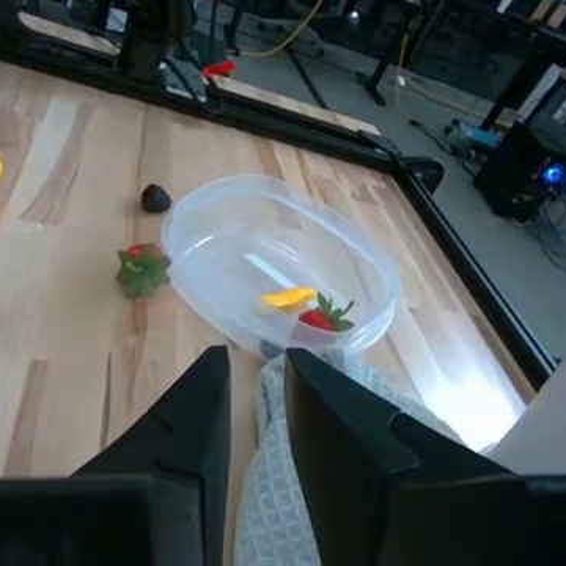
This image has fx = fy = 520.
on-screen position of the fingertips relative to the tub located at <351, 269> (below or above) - below
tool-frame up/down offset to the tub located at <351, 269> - 9.1 cm down
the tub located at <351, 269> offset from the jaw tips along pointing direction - 32.4 cm
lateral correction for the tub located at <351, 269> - right
